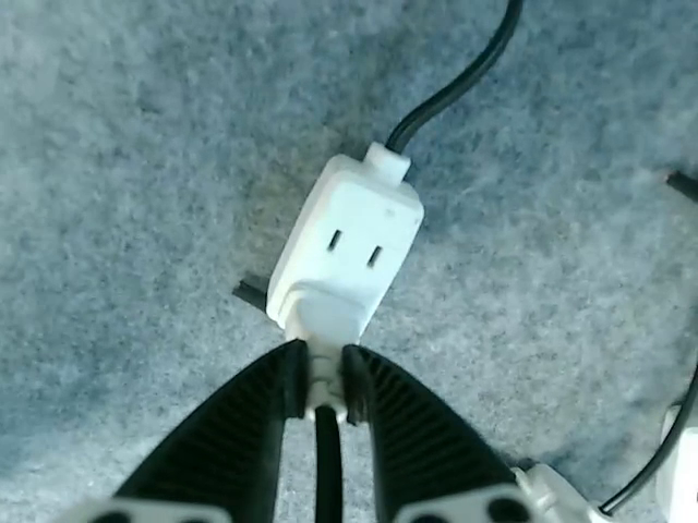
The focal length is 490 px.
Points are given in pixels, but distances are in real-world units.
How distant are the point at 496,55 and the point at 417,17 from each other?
23 millimetres

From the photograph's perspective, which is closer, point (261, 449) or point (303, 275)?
point (261, 449)

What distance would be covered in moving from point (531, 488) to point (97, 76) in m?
0.201

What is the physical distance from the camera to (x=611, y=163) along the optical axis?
151 mm

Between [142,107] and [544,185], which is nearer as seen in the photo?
[142,107]

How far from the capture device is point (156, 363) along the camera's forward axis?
15.9 cm

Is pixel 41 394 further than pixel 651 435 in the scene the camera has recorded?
No

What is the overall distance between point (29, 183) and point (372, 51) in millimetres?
98

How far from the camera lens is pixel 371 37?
0.420 feet

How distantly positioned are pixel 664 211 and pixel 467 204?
66 mm

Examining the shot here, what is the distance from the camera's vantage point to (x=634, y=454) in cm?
20.3

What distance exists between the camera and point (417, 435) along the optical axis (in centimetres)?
9.5

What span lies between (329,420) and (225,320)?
0.058 meters

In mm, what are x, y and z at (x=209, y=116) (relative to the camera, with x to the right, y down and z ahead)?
(-41, -39, 130)

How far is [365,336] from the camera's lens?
16.5 cm

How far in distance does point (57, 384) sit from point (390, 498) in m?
0.127

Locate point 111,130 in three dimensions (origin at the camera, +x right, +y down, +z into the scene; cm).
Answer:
(-6.6, -3.4, 12.9)

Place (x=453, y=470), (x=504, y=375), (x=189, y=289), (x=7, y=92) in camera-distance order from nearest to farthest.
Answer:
1. (x=453, y=470)
2. (x=7, y=92)
3. (x=189, y=289)
4. (x=504, y=375)

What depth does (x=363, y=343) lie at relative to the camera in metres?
0.166

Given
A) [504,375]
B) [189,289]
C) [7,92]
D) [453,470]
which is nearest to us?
[453,470]

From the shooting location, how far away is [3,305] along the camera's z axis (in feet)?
0.473

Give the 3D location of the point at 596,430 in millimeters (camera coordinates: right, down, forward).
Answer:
(92, 67, 195)

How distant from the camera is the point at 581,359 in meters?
0.179
